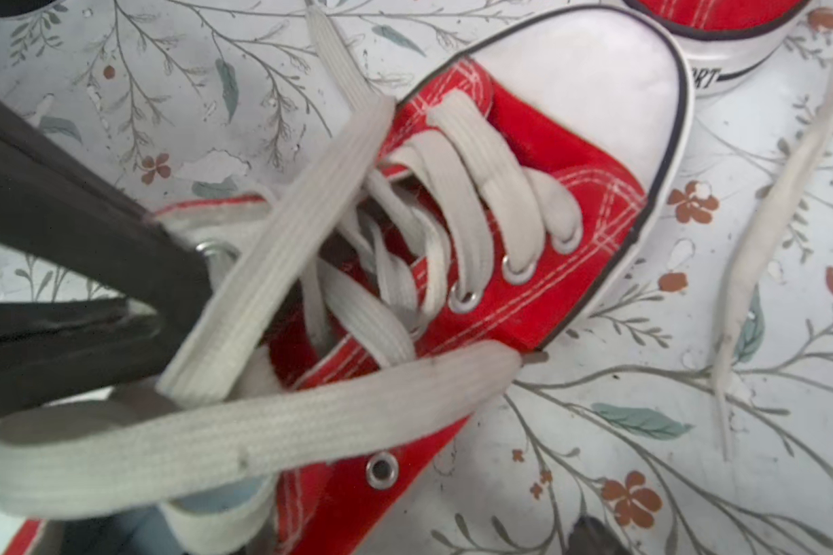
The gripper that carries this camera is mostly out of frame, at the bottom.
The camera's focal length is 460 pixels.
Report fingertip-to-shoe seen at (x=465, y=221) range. Around 0.067 m.
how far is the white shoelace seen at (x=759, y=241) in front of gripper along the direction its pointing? Around 0.080 m.
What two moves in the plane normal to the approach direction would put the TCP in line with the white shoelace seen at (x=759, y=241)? 0.116 m to the right, 0.032 m up.
